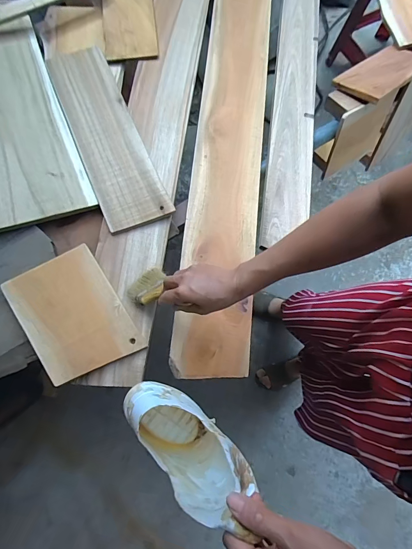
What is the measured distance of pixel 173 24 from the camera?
852 mm

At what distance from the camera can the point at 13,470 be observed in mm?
1133

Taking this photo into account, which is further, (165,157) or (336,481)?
(336,481)

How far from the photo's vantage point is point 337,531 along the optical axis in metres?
1.036

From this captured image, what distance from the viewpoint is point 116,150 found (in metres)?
0.742

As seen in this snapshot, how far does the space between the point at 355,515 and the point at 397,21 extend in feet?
4.937

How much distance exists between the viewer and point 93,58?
32.42 inches

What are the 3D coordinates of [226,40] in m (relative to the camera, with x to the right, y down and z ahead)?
(0.057, -0.646, 0.909)

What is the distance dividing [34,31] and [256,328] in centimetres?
111.1

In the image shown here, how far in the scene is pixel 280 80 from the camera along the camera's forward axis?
84.4cm

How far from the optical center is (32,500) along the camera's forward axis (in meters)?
1.046

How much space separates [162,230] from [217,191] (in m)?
0.165

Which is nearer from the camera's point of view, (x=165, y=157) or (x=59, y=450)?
(x=165, y=157)

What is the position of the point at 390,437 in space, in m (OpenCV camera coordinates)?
(0.222, 0.198, 0.373)

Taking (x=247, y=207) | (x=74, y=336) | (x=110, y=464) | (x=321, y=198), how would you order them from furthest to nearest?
(x=321, y=198), (x=110, y=464), (x=247, y=207), (x=74, y=336)

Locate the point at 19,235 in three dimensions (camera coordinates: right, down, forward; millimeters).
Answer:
(-390, -80, 671)

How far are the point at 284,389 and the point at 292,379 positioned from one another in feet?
0.156

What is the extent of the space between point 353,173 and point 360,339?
1.091m

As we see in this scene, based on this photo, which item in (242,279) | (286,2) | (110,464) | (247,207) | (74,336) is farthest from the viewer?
(110,464)

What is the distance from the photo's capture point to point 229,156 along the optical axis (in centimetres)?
78.9

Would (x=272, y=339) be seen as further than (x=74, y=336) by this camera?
Yes

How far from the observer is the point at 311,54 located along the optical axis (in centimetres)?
89.0

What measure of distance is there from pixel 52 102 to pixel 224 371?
0.746 metres
